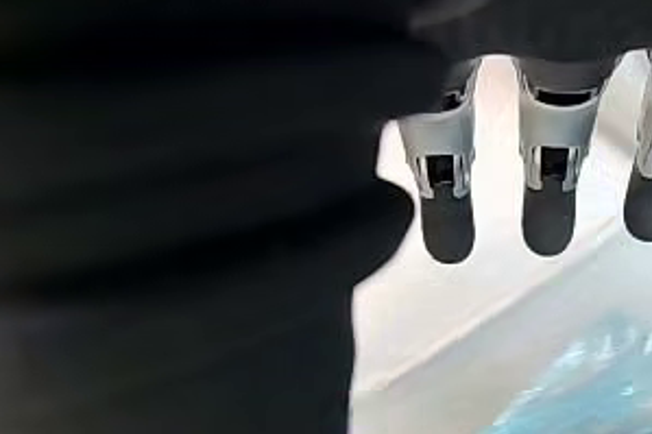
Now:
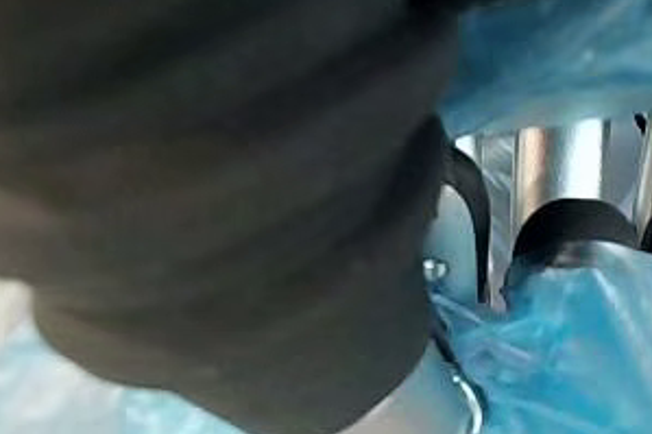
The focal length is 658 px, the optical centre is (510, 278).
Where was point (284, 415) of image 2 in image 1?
on the gripper
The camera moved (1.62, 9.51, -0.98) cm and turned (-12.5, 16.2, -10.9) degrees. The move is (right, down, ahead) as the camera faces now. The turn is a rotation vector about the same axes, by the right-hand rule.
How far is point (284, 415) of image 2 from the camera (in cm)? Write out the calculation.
Same point in image 1: it moves with the camera, so can't triangulate
Depth ~ 9.1 cm
